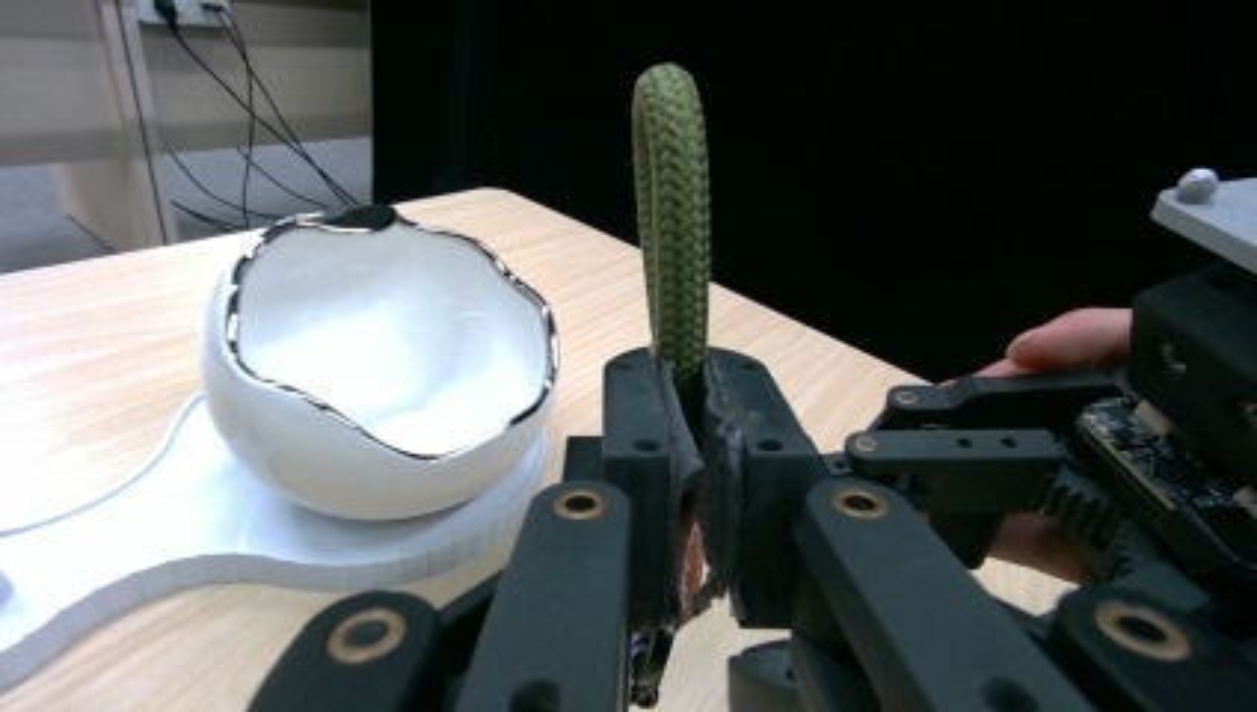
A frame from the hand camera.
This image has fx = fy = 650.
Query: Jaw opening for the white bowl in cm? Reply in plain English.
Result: Around 12 cm across.
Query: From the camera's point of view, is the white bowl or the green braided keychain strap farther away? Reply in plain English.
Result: The white bowl, by depth.
